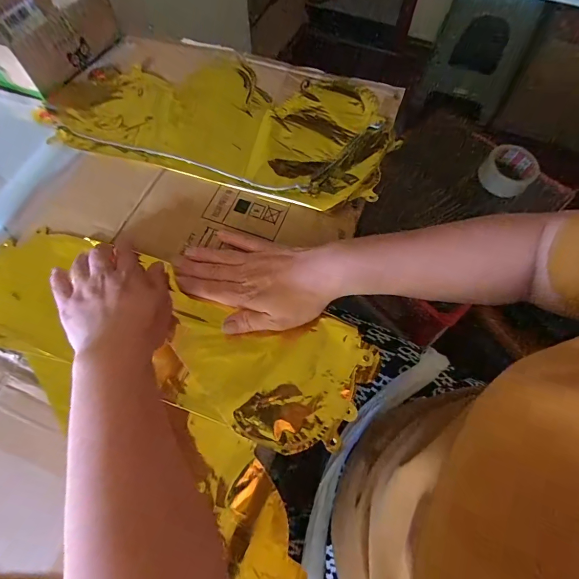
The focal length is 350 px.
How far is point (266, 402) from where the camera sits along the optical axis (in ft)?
1.041

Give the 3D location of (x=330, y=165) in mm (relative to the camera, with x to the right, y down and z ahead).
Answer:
(50, -150, 422)

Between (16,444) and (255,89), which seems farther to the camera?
(255,89)

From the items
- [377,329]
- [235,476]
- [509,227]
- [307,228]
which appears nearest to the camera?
[235,476]

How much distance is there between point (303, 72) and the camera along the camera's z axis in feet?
1.721

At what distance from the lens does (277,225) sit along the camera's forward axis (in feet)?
1.304

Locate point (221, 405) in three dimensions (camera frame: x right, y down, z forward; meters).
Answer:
(-0.061, 0.103, 0.309)

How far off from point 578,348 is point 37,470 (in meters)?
0.399

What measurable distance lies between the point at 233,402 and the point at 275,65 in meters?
0.501

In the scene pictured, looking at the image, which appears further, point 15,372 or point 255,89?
point 255,89

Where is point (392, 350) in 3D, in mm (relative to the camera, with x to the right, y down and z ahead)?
(162, 96, 549)

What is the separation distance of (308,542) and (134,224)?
0.447 m

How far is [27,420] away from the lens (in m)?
0.301

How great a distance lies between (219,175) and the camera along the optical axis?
423mm

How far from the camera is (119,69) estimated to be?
526mm

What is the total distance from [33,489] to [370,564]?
291 mm

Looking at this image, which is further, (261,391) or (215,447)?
(261,391)

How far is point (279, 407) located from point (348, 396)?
6.4cm

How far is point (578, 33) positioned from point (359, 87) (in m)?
1.277

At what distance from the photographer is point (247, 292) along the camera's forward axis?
332 mm

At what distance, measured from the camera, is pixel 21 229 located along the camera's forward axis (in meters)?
0.394

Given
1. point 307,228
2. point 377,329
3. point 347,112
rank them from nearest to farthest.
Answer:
point 307,228
point 347,112
point 377,329

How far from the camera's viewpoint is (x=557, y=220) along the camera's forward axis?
292mm
